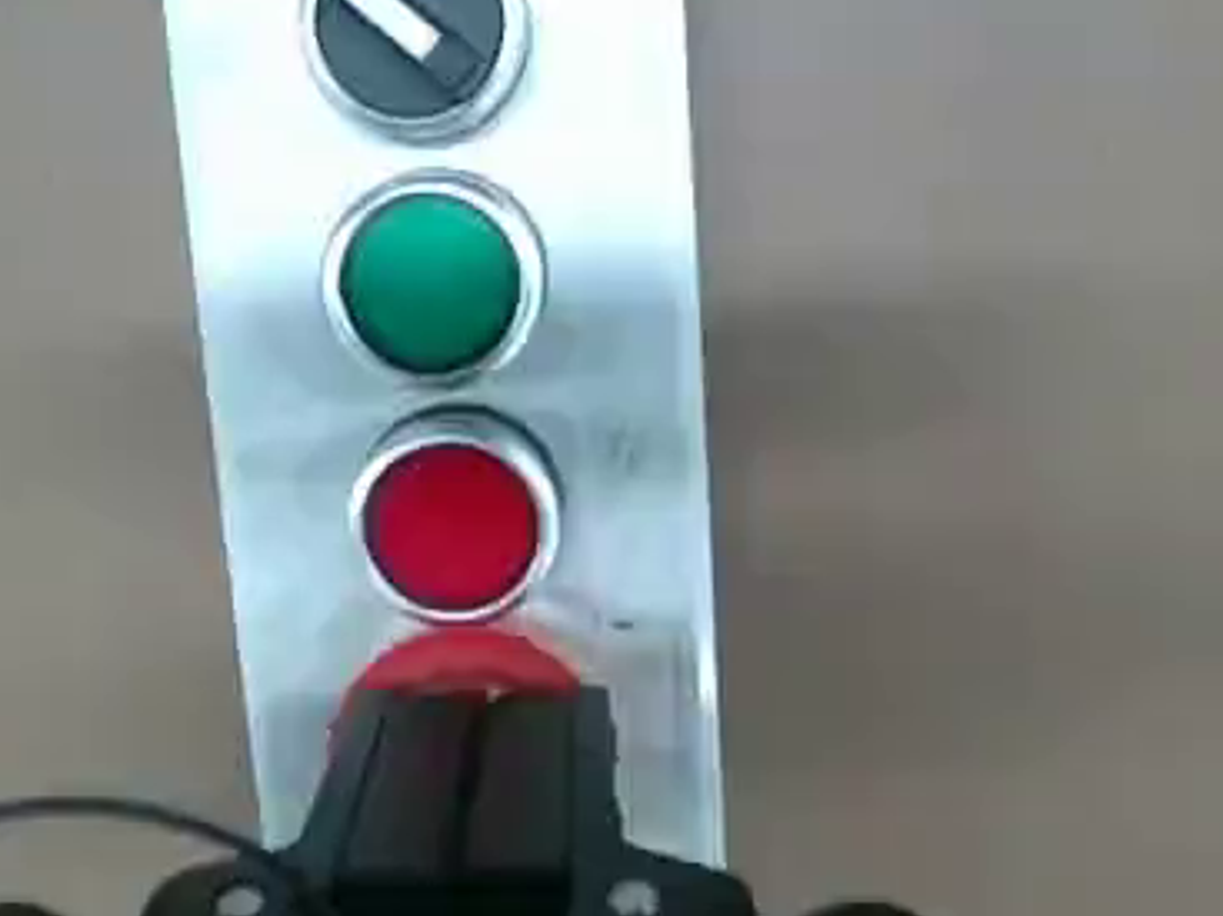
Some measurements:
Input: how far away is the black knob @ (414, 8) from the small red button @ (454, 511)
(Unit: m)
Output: 0.066 m
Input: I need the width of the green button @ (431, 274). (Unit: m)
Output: 0.024 m
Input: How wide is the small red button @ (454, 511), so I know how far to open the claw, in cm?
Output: 2.3 cm
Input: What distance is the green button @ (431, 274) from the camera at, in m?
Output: 0.170 m
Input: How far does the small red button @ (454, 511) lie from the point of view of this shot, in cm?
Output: 17.3 cm
